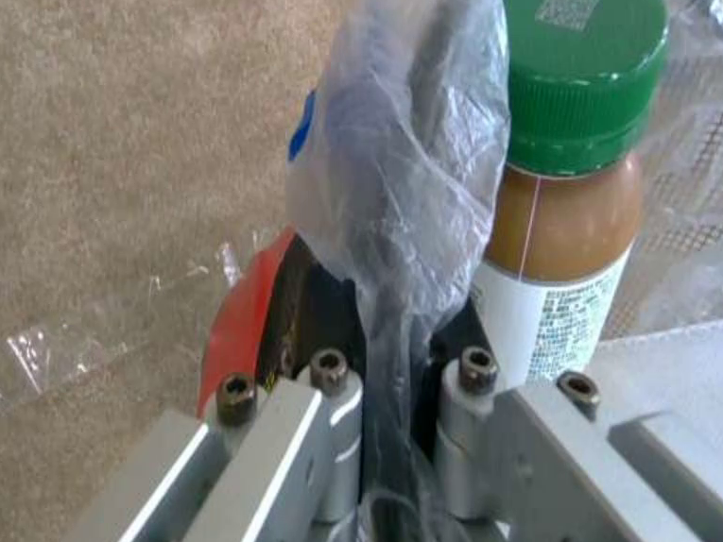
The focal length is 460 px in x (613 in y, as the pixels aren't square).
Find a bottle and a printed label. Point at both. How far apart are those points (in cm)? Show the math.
Bottle: at (575, 115), depth ~ 13.9 cm
Printed label: at (568, 9), depth ~ 14.1 cm
Difference in the image plane ~ 2.5 cm
Depth difference = 14.1 - 13.9 = 0.2 cm
Total distance = sqrt(difference in the image plane**2 + depth difference**2) = sqrt(2.5**2 + 0.2**2) = 2.5 cm
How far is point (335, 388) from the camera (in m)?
0.10
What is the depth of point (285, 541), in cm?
7.4
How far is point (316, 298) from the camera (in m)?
0.12
